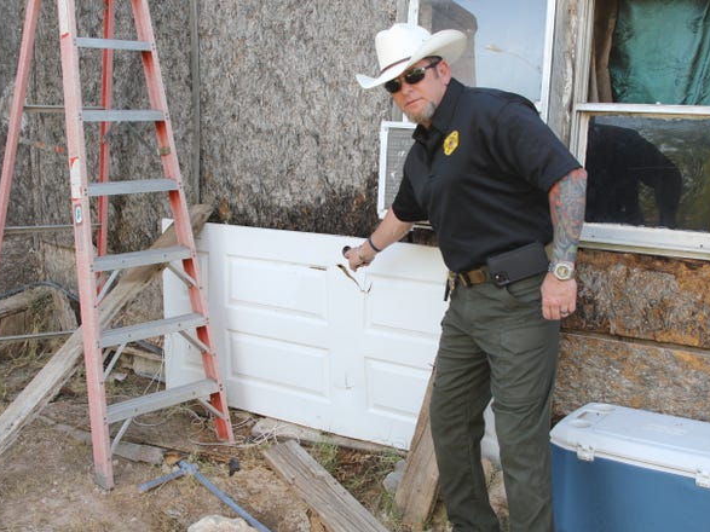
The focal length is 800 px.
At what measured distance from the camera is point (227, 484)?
12.6ft

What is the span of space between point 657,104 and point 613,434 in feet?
4.36

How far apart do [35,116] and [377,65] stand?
3015mm

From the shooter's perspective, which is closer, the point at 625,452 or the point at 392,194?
the point at 625,452

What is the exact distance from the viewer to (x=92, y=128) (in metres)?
5.14

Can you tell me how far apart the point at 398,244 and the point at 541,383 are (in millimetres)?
1260

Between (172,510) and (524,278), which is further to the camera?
(172,510)

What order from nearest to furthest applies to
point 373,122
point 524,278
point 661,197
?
point 524,278 < point 661,197 < point 373,122

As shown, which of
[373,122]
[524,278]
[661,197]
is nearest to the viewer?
[524,278]

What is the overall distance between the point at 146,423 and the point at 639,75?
307 centimetres

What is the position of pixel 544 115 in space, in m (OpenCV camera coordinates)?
(0.78, -0.62, 3.30)

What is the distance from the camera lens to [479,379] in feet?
9.99

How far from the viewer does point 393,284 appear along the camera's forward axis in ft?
12.8

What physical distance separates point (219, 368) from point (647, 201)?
7.81 feet

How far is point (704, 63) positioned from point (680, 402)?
1358 millimetres

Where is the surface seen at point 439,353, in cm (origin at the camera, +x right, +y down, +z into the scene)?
(33, 34, 313)

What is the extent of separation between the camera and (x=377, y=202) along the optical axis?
3819 millimetres

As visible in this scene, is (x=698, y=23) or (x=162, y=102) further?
(x=162, y=102)

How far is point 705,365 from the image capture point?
10.4ft

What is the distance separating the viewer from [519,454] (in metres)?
2.78

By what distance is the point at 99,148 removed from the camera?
5.02 metres

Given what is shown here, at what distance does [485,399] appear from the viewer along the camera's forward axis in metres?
3.12

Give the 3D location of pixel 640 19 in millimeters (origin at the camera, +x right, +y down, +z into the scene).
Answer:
(1163, -1003, 3255)
